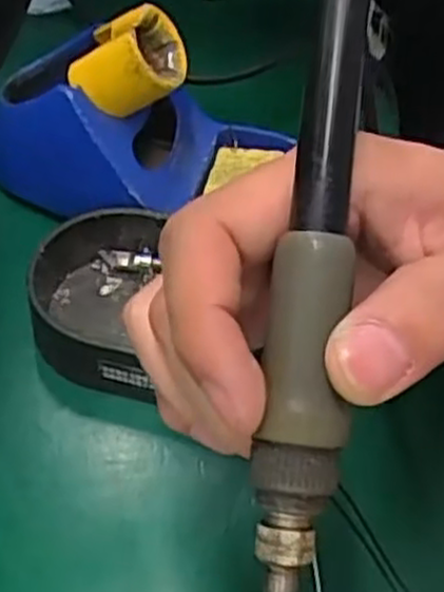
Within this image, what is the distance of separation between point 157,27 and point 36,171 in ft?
0.28

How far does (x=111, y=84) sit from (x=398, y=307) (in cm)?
20.6

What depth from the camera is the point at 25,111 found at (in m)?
0.35

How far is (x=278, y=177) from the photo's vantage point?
0.19 metres

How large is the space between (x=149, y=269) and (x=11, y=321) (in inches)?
2.50

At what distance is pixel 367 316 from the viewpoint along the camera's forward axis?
6.68 inches

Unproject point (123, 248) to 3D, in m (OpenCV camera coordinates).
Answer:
(-0.044, -0.021, 0.364)

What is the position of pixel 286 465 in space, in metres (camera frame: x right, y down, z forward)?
(0.013, 0.035, 0.170)

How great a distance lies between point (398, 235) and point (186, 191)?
0.603 ft

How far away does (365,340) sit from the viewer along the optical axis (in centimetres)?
16.9

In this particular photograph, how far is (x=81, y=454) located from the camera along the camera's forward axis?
0.31m

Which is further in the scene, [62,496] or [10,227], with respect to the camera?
[10,227]

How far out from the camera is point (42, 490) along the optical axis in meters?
0.30

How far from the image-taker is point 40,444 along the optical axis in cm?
31.1

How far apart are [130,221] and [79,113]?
51mm

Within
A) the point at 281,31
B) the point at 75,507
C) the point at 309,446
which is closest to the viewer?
the point at 309,446

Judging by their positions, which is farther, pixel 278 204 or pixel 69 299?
pixel 69 299

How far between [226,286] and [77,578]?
15.6cm

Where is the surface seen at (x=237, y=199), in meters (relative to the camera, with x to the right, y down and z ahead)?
(0.003, -0.021, 0.181)

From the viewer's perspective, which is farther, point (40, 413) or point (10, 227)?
point (10, 227)

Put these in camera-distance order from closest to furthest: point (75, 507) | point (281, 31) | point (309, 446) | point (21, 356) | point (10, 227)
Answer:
1. point (309, 446)
2. point (75, 507)
3. point (21, 356)
4. point (10, 227)
5. point (281, 31)

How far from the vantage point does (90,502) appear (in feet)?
0.98

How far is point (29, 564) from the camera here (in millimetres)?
283
